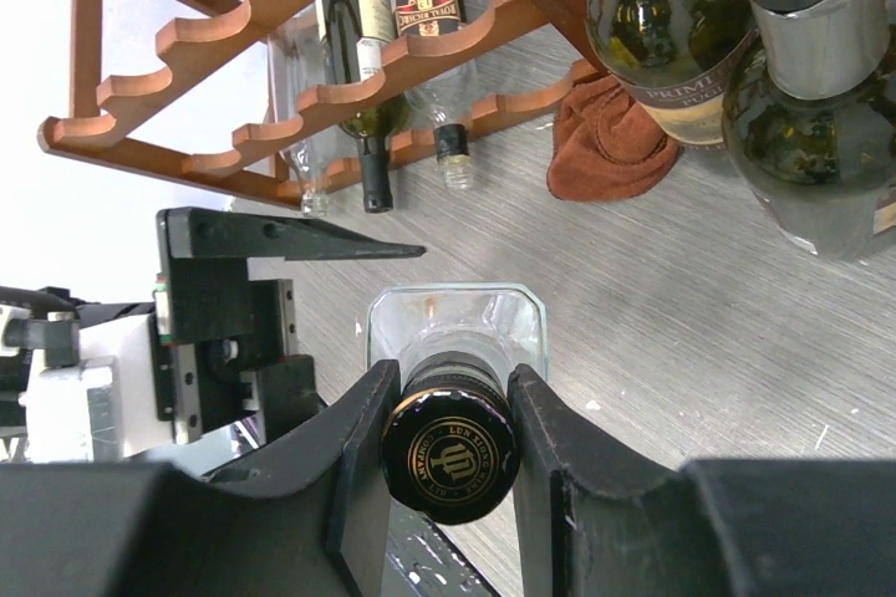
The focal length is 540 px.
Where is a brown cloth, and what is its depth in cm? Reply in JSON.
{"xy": [614, 148], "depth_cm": 39.3}
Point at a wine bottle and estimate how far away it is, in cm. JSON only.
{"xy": [357, 27], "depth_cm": 51.3}
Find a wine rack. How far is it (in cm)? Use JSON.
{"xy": [118, 102], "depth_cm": 39.6}
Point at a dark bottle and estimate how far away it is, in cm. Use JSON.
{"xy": [844, 96], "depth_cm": 16.2}
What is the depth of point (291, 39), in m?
0.616
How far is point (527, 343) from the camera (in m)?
0.196
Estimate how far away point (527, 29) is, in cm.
34.2
